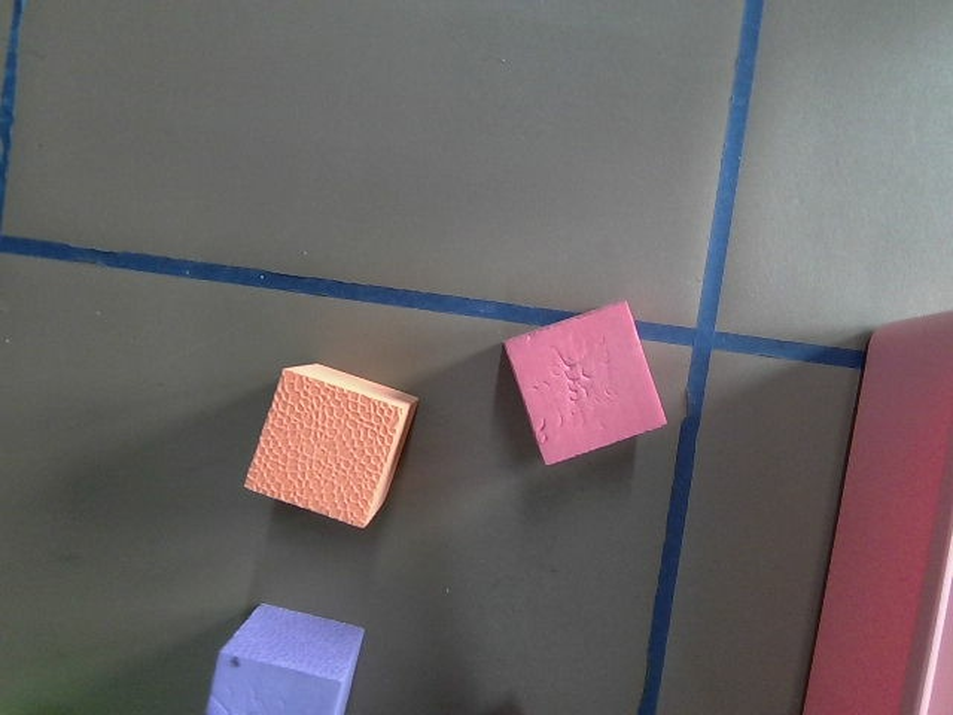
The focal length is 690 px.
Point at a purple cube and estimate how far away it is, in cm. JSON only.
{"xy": [289, 662], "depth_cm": 32.9}
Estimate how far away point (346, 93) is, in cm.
37.7
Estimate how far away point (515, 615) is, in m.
0.38
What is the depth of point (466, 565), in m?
0.38
